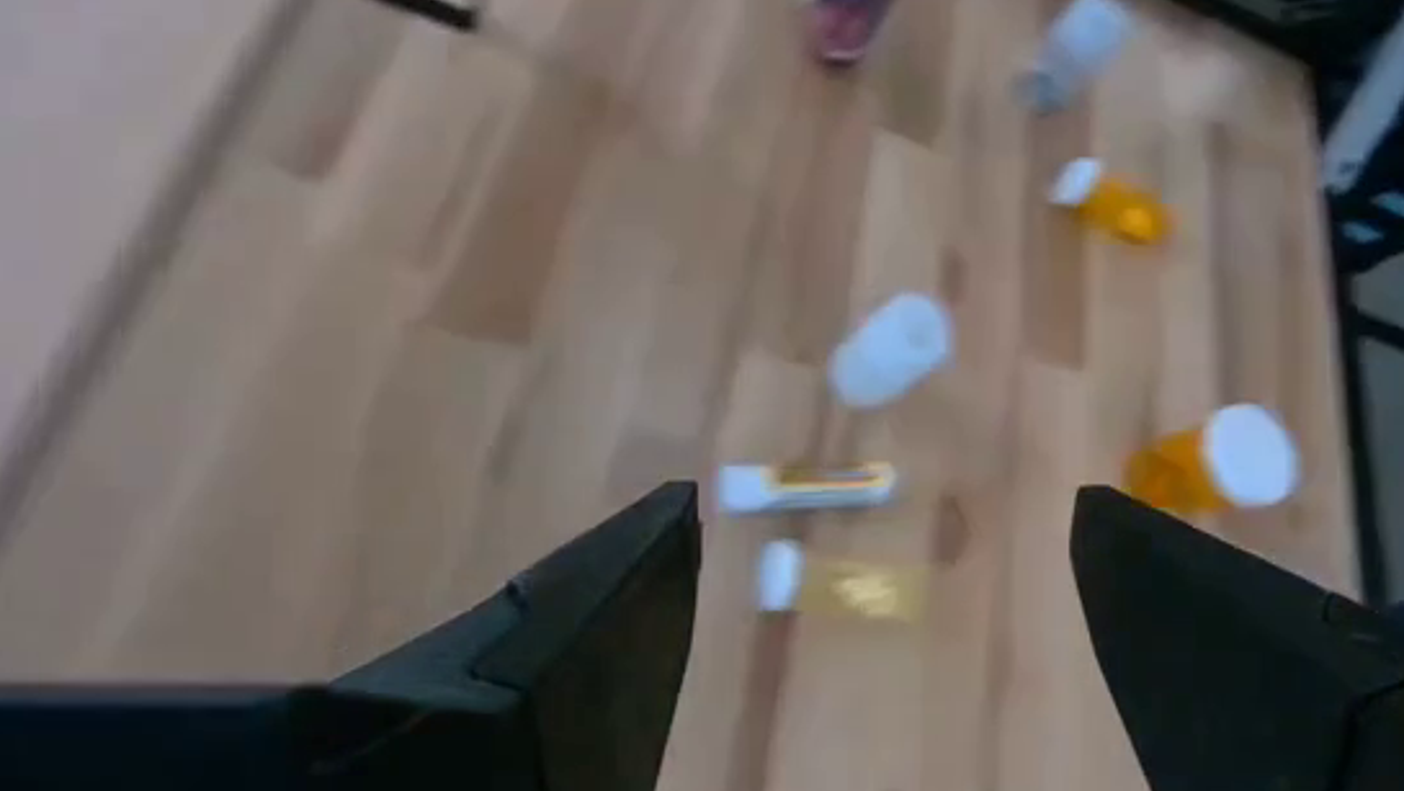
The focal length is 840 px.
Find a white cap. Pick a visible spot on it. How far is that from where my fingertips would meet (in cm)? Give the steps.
Where the fingertips would meet: at (904, 526), depth ~ 11.0 cm
White cap: at (1248, 447), depth ~ 37.0 cm
Ahead = object depth - fingertip depth = 37.0 - 11.0 = 26.0 cm
Right of the fingertips ~ 17.8 cm
Down from the fingertips ~ 1.1 cm
Straight-line distance = sqrt(ahead**2 + right**2 + down**2) = sqrt(26.0**2 + 17.8**2 + 1.1**2) = 31.5 cm
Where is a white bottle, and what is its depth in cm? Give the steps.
Location: (1093, 24)
Edges: (1032, 104), (1114, 1)
Apparent size = sqrt((1114 - 1032)**2 + (104 - 1)**2) = 132 px
Real size ~ 6.8 cm
Depth = focal length * real size / apparent size = 840 * 6.8 / 132 = 43.3 cm
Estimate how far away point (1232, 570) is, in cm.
7.9
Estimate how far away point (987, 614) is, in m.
0.369
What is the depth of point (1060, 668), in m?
0.374
